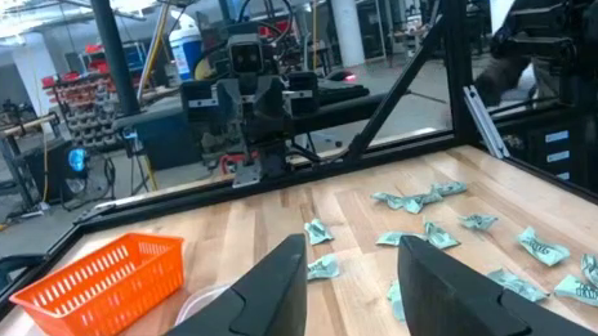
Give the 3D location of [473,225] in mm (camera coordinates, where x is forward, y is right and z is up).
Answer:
(479, 205, -68)

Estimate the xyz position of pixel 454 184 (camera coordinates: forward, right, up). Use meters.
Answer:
(0.581, 0.220, -0.024)

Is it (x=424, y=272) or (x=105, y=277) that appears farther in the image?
(x=105, y=277)

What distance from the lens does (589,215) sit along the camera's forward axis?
0.450 m

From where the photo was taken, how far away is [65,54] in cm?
397.8

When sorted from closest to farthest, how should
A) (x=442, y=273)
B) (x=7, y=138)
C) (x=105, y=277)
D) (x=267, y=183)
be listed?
1. (x=442, y=273)
2. (x=105, y=277)
3. (x=267, y=183)
4. (x=7, y=138)

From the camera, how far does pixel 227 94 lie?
56.3 cm

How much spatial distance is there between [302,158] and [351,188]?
0.488ft

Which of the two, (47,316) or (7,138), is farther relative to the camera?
(7,138)

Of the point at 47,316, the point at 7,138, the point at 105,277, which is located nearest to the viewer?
the point at 47,316

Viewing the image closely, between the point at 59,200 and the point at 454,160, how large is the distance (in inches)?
148.97

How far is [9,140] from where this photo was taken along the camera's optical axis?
3.571 meters

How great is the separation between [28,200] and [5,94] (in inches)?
39.87

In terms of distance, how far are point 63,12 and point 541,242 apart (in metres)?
4.466

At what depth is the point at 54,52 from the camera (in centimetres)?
396.2

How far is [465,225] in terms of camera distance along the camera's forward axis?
19.08 inches

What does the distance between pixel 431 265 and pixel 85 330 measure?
0.418 metres

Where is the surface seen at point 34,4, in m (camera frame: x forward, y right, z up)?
(3.850, -2.364, 1.462)

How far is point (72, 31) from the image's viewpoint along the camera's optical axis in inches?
154.98

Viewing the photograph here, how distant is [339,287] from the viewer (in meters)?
0.433

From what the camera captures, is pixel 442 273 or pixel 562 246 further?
pixel 562 246

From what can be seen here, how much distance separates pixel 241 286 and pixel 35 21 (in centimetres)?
467.9

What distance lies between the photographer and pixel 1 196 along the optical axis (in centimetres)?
390.8
